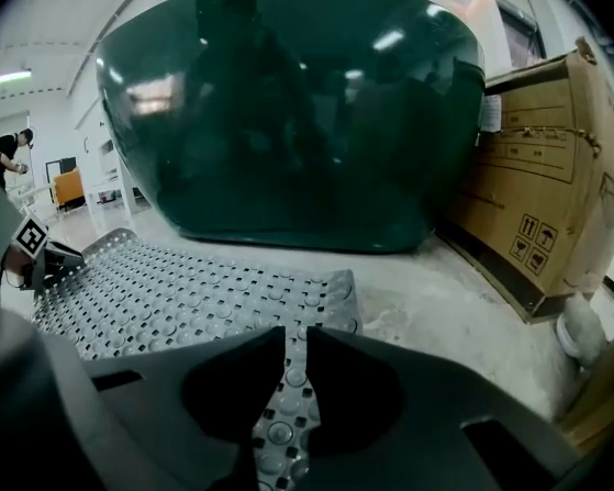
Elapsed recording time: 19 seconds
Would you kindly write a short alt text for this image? A gripper's view of a bumpy grey mat on the floor in front of a large, glossy green object, with a cardboard box to the right.
Report the depth difference of the surface at <204, 225> with respect to the dark green bathtub at <282, 114>. Measure in cm. No need to be exact. Around 14 cm.
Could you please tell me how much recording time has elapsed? The elapsed recording time is 19 seconds.
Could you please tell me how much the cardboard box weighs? I'm sorry, but the box's weight can't be told from this photo.
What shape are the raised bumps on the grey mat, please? Round
